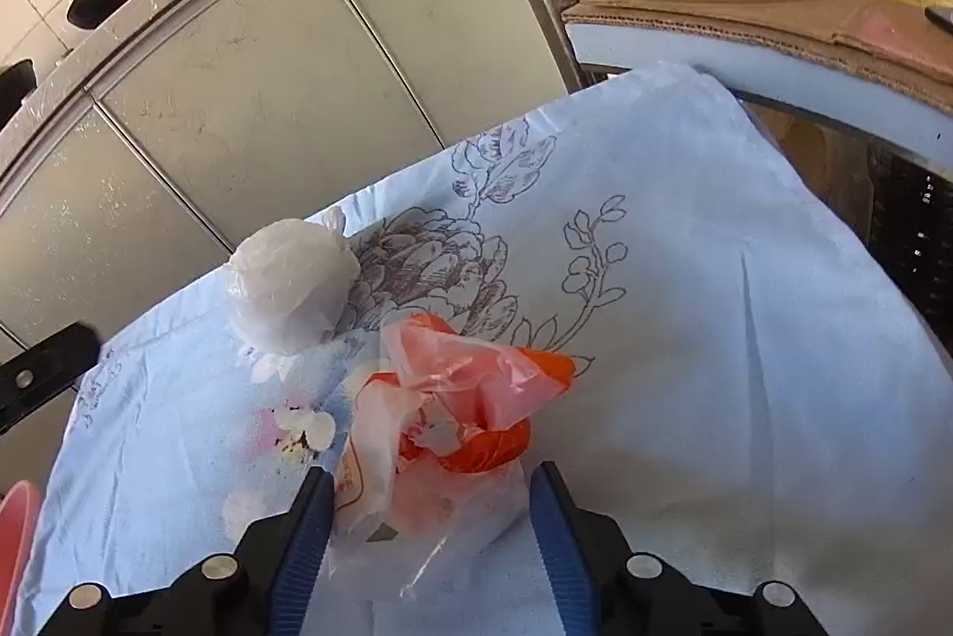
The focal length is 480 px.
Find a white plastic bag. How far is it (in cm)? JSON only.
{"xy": [289, 279], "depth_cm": 19.4}
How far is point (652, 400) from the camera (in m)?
0.130
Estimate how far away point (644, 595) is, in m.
0.068
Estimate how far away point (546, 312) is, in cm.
17.1
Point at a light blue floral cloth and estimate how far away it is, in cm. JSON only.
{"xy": [763, 413], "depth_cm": 10.7}
